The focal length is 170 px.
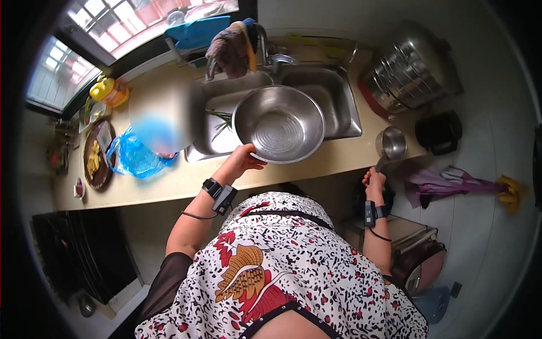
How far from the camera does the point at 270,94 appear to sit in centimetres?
48.2

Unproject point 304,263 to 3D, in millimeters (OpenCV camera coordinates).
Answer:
(30, 130, 210)

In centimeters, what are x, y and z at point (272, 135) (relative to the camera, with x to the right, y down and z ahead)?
(-3.3, -10.8, 57.1)

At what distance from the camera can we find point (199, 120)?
0.694 meters

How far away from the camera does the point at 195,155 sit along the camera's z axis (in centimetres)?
62.0

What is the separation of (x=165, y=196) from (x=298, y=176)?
0.527m

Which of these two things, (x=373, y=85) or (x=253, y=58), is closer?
(x=253, y=58)

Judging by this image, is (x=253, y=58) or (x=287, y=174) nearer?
(x=253, y=58)

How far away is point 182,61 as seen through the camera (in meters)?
0.533

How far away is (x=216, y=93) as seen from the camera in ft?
2.452

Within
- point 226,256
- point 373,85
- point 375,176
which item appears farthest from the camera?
point 373,85

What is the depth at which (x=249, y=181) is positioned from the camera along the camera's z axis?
612 millimetres

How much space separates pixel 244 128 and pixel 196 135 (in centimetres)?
32.9

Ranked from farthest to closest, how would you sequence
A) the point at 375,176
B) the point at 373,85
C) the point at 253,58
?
the point at 373,85 > the point at 375,176 > the point at 253,58

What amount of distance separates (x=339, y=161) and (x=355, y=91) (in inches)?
12.56

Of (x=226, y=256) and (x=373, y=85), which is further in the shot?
(x=373, y=85)

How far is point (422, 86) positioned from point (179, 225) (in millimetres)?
785

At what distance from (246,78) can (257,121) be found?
0.850 ft

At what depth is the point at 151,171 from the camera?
55.5 centimetres

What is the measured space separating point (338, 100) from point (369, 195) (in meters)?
0.492

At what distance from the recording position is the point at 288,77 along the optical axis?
0.681 metres

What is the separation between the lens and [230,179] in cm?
41.8

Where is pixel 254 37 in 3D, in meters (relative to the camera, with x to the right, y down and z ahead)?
(-0.072, -0.336, 0.351)
